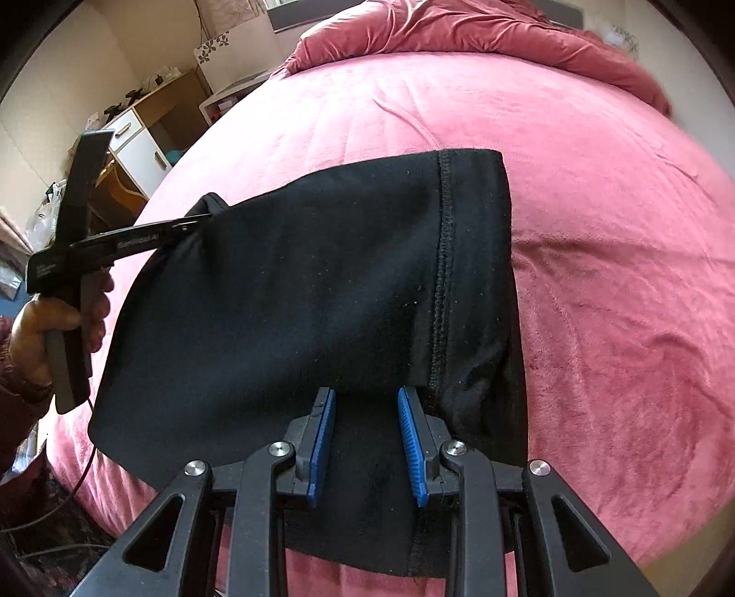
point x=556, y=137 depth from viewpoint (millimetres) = 244
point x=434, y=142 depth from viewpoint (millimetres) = 262
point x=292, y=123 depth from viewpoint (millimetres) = 380
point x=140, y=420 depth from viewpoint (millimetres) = 153
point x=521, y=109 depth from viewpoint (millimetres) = 291
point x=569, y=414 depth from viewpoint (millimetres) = 123
